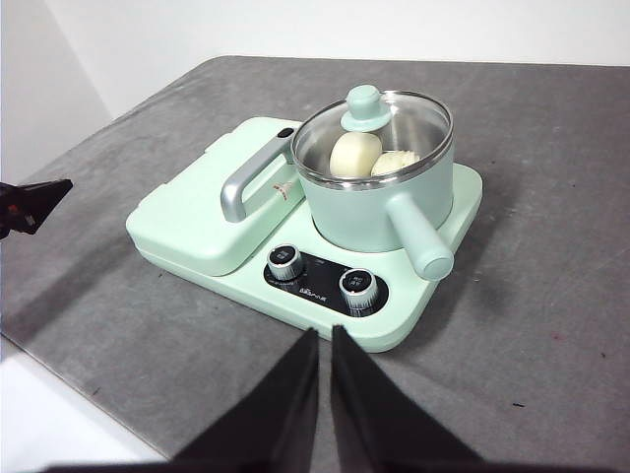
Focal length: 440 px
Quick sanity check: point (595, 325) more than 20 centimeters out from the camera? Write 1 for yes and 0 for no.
1
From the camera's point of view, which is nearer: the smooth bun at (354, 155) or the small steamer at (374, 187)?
The small steamer
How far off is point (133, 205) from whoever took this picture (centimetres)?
70.4 centimeters
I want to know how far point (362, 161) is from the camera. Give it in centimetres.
45.4 centimeters
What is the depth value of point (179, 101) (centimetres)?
98.1 centimeters
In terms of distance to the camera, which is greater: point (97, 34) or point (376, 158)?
Point (97, 34)
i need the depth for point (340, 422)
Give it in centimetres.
10.8 centimeters
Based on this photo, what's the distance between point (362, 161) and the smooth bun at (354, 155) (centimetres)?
1.0 centimeters
